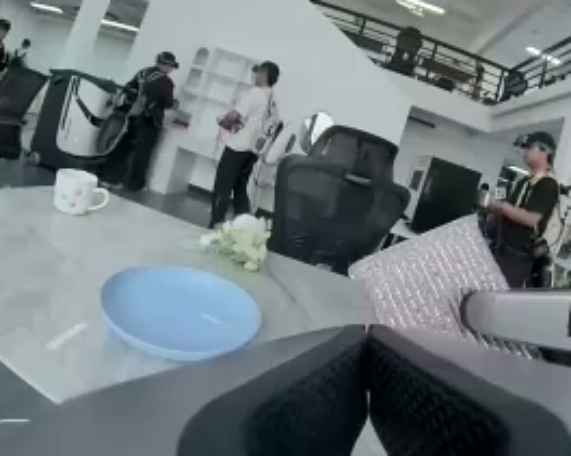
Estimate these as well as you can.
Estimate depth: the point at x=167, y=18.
roughly 3856 millimetres

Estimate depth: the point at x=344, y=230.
roughly 1212 millimetres

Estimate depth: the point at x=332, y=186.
roughly 1133 millimetres

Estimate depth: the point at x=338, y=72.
roughly 3755 millimetres

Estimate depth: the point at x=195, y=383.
roughly 78 millimetres

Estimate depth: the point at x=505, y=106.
roughly 4090 millimetres

